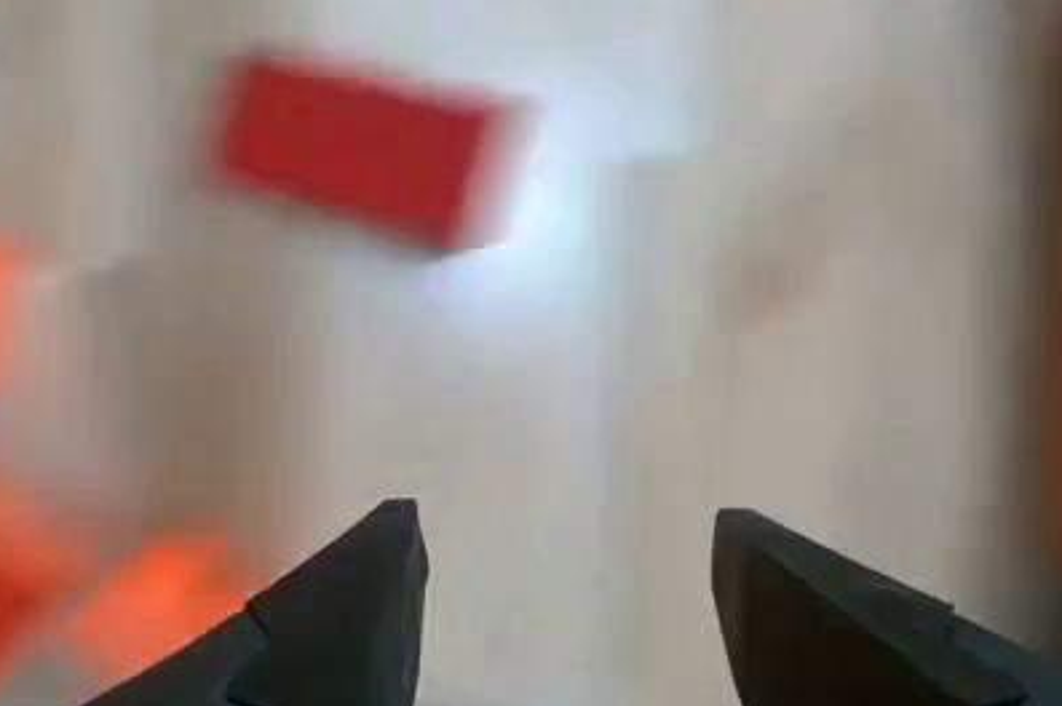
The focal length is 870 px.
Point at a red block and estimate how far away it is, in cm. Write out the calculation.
Pixel: (351, 143)
Edge pixels: (225, 118), (491, 179)
Apparent size = sqrt((491 - 225)^2 + (179 - 118)^2) = 273 px
True size: about 6.0 cm
Depth = focal length * true size / apparent size = 870 * 6.0 / 273 = 19.1 cm
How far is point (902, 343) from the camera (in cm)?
23.0
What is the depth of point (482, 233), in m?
0.20
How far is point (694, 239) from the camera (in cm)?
21.5
